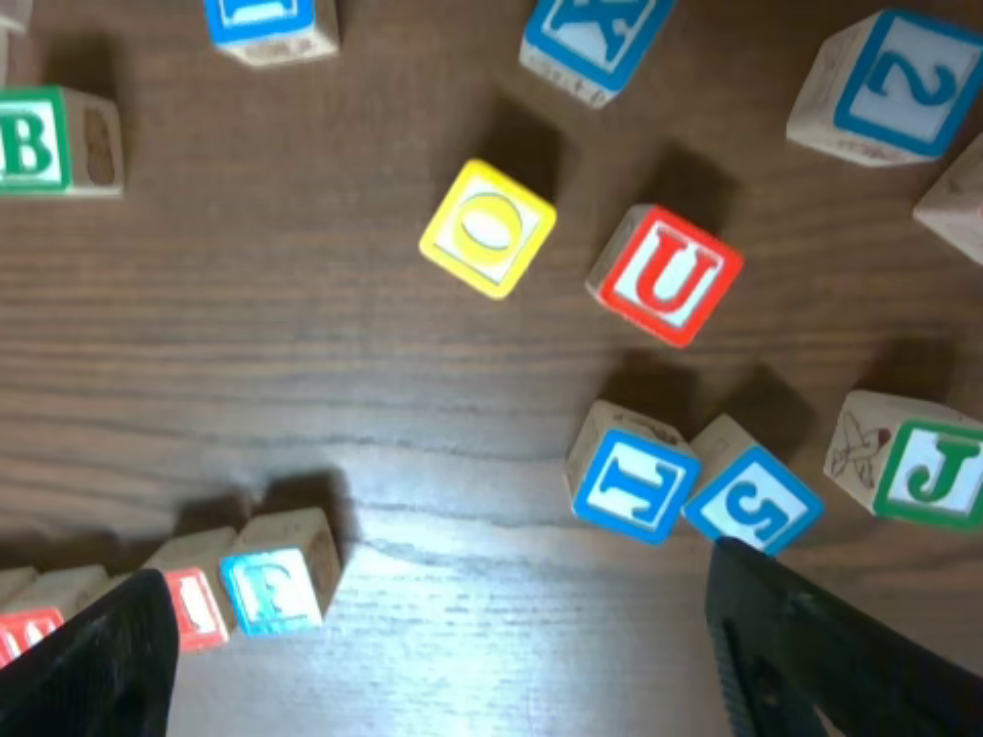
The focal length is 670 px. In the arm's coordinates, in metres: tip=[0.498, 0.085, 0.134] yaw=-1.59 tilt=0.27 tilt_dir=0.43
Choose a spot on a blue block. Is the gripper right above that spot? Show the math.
Blue block: pixel (756, 504)
Spot straight below the gripper: (470, 393)
Gap right in the picture ≈ 0.086 m
Gap up in the picture ≈ -0.024 m
Picture right, in the arm's axes = (cos(yaw), sin(yaw)) = (cos(-1.59), sin(-1.59)) = (-0.019, -1.000)
Picture up, in the arm's axes = (-sin(yaw), cos(yaw)) = (1.000, -0.019)
Move = gap right × picture right + gap up × picture up = 0.086 × (-0.019, -1.000) + (-0.024) × (1.000, -0.019) = (-0.026, -0.086) m
New position = tip + move = (0.498, 0.085) + (-0.026, -0.086) = (0.472, -0.001) m
Distance to move = √((-0.026)² + (-0.086)²) = 0.090 m
Lined up (within 0.02 m)? 0.090 ≥ 0.02, so no
